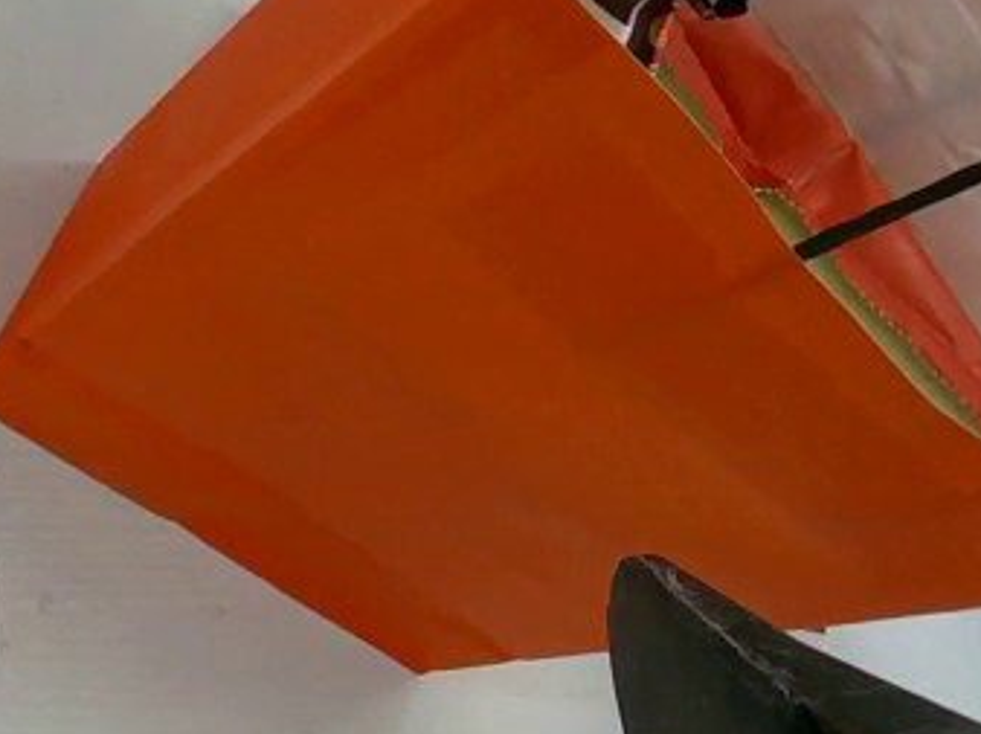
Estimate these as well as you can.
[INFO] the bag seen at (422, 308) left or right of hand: right
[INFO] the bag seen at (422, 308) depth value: 25cm
